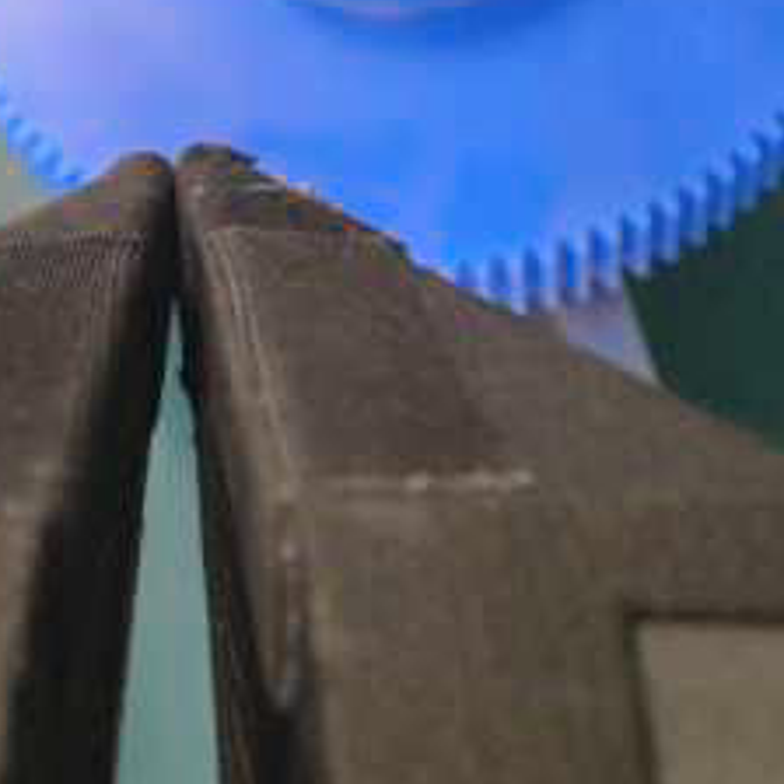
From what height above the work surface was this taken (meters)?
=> 0.326 meters.
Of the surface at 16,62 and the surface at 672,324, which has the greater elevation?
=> The surface at 16,62.
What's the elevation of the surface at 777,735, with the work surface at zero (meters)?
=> 0.263 meters.
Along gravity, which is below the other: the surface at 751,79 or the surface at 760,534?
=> The surface at 751,79.
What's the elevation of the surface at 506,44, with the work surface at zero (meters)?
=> 0.051 meters.
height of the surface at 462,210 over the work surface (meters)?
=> 0.049 meters.
